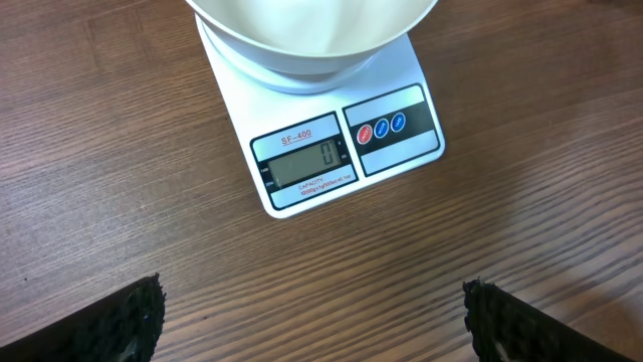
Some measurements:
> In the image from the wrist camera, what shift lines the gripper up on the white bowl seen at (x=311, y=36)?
Left 0.7 cm, then up 6.3 cm.
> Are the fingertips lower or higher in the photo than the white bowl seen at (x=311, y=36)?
Lower.
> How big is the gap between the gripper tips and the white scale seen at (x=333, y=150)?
16.0 cm.
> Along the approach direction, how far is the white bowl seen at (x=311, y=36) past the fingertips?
19.2 cm.
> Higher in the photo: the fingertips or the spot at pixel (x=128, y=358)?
The fingertips.
